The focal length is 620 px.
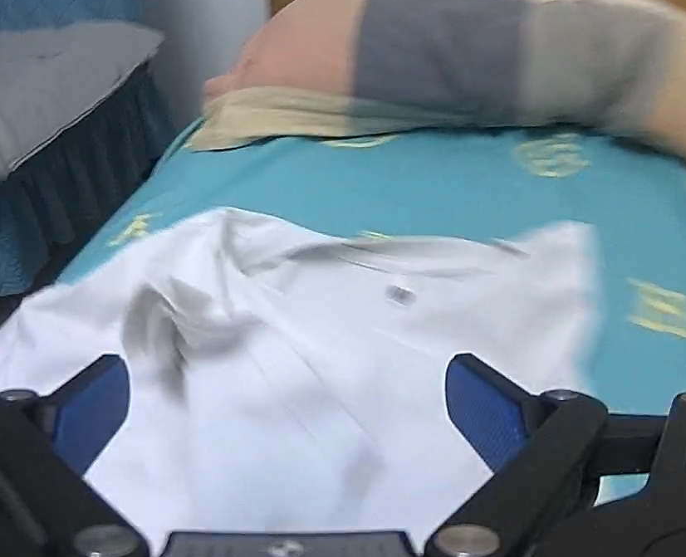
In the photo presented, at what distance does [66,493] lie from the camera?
0.217 ft

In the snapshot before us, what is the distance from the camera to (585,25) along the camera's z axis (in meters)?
0.523

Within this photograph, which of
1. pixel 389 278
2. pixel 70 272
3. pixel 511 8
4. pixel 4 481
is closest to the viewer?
pixel 4 481

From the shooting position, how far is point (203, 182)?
519 millimetres

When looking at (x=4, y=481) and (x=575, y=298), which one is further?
(x=575, y=298)

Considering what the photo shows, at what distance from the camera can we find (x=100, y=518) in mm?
63

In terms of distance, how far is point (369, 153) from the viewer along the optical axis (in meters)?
0.545

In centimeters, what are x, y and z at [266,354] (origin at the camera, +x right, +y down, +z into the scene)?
(-3.7, 3.8, 30.3)

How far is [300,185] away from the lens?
0.506 meters

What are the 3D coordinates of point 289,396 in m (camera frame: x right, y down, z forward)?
(-0.024, 0.055, 0.286)

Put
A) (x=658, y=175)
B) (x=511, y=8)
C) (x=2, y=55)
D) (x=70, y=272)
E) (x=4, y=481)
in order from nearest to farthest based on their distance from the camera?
(x=4, y=481)
(x=70, y=272)
(x=658, y=175)
(x=511, y=8)
(x=2, y=55)

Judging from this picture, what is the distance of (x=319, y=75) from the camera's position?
1.838 feet

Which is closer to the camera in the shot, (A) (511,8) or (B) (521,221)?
(B) (521,221)

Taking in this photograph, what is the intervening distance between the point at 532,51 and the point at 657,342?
30.9 cm

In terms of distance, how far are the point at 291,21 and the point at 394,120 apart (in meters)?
0.161

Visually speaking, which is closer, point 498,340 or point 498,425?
point 498,425

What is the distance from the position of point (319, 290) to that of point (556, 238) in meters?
0.149

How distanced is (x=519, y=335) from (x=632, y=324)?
0.093 metres

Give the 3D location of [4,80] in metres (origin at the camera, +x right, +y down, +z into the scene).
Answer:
(-0.452, -0.261, 0.709)

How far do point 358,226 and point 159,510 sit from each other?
0.867 feet

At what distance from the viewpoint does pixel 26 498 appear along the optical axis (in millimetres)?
64

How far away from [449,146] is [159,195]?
0.861 ft

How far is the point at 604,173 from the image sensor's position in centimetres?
50.2
